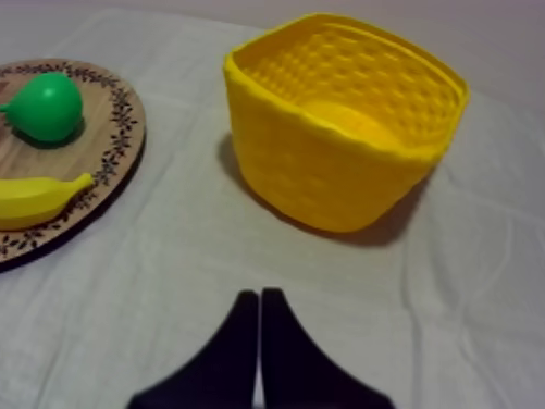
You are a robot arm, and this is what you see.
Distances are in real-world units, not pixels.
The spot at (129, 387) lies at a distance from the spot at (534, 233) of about 406 millimetres.
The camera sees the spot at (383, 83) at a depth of 429 millimetres.
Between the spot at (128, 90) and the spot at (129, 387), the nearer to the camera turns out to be the spot at (129, 387).
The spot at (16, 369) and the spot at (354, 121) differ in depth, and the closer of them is the spot at (16, 369).
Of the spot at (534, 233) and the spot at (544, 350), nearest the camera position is the spot at (544, 350).
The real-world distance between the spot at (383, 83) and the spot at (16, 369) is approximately 421 millimetres.
